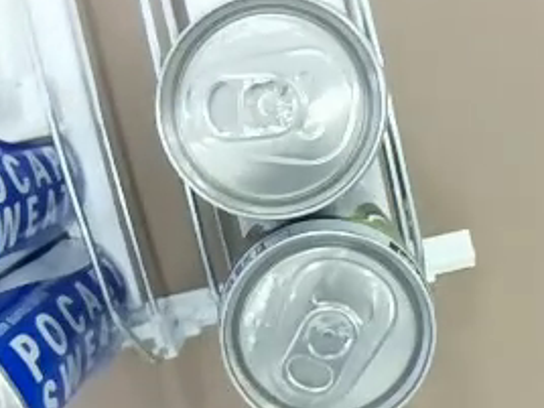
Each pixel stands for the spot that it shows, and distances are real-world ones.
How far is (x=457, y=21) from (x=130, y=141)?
0.500 ft

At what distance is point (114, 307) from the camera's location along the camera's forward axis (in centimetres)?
30.6

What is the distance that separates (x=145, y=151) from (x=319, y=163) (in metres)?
0.162

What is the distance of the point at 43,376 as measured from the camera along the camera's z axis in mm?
208

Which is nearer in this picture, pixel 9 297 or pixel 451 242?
pixel 9 297

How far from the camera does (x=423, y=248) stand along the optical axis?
316mm

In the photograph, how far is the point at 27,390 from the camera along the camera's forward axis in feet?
0.648

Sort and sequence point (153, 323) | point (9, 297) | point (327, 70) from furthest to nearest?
point (153, 323) → point (9, 297) → point (327, 70)

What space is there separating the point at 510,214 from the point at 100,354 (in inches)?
7.40

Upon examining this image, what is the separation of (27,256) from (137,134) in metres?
0.081

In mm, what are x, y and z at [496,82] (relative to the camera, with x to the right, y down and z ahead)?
(98, -56, 312)

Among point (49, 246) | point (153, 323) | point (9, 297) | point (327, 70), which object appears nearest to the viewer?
point (327, 70)

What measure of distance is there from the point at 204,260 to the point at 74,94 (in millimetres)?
94

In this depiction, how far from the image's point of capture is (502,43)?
31.0 centimetres

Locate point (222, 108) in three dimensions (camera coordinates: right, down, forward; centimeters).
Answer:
(-1.2, -2.3, 17.4)

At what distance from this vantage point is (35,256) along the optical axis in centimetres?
27.6

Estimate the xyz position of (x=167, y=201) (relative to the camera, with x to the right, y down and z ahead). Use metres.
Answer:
(-0.046, -0.001, 0.323)

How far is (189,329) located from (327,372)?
15.9 cm

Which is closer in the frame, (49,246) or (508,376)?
(49,246)

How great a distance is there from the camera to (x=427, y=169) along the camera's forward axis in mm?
318

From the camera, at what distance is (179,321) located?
32.9cm

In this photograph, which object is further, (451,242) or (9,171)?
(451,242)

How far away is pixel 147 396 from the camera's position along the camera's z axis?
33.9 centimetres
